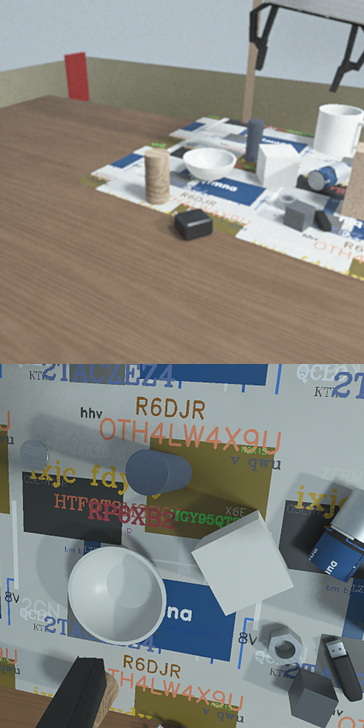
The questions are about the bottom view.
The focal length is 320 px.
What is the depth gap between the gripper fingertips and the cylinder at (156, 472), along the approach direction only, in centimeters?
I'd say 10.7 cm.

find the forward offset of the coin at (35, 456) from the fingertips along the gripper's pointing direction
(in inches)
7.9 in in the pointing direction.

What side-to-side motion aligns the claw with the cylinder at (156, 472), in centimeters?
4.3 cm left to line up with the cylinder at (156, 472).

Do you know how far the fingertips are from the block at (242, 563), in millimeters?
Estimated at 110 mm.

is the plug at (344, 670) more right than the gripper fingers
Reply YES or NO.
YES

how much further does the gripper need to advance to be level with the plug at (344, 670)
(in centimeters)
11.8 cm more.

